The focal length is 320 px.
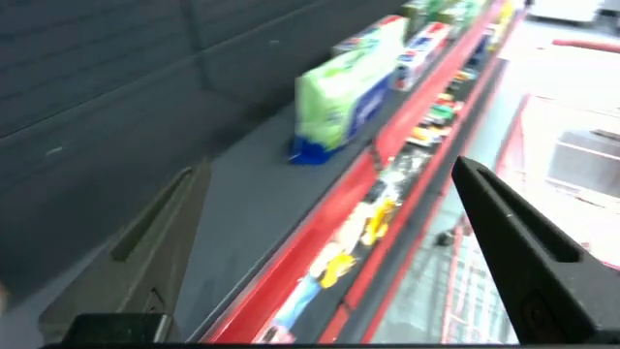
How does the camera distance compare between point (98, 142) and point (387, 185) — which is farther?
point (387, 185)

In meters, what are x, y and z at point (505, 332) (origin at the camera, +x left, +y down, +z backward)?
(-0.691, 0.532, -1.132)

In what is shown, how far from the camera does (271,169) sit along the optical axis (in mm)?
378

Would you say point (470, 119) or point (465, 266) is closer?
point (465, 266)

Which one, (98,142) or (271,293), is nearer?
(271,293)

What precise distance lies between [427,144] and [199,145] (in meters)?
0.83

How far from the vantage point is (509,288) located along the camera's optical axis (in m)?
0.09

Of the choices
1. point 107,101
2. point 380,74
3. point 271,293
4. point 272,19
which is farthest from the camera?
point 272,19

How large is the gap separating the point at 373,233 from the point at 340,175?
1.522 feet

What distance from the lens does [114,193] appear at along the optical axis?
0.37 metres

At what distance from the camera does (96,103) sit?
1.382 ft

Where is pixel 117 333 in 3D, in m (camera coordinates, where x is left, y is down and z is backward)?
(0.038, 0.030, -0.063)

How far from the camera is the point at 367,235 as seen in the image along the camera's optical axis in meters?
0.79

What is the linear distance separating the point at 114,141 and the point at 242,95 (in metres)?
0.20

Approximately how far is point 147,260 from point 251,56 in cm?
59.6

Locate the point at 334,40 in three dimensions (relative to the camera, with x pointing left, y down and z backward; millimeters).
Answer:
(-56, -313, -713)

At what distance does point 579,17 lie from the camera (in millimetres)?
3005

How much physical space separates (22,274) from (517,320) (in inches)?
15.17

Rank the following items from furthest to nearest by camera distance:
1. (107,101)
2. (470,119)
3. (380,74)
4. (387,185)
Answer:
1. (470,119)
2. (387,185)
3. (107,101)
4. (380,74)

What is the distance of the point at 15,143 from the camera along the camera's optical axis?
1.206 feet

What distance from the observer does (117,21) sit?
1.337 ft

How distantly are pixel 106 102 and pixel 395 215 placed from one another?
0.67 metres

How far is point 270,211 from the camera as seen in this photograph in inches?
13.16
